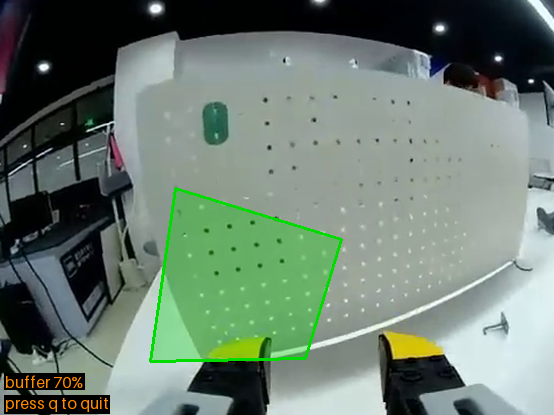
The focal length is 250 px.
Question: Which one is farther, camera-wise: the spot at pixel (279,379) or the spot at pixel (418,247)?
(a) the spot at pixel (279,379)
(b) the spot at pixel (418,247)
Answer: b

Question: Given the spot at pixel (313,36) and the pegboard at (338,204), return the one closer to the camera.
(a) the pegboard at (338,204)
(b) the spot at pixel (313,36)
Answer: a

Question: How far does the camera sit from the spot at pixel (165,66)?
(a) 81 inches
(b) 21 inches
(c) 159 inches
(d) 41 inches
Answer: a

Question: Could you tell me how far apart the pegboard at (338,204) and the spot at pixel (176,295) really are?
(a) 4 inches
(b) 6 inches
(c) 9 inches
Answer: c

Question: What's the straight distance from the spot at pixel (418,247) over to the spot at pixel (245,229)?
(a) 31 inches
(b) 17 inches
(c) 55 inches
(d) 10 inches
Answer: d

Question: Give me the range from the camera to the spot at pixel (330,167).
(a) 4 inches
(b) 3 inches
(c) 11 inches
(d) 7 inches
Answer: c

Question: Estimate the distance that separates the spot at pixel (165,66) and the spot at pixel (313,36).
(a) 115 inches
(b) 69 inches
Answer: b

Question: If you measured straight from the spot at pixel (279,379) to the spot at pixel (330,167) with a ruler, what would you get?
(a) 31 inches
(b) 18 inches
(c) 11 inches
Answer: c

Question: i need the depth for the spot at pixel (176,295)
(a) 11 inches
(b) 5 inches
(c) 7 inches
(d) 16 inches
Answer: a

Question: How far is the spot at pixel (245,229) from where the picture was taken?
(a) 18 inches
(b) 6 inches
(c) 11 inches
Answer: c

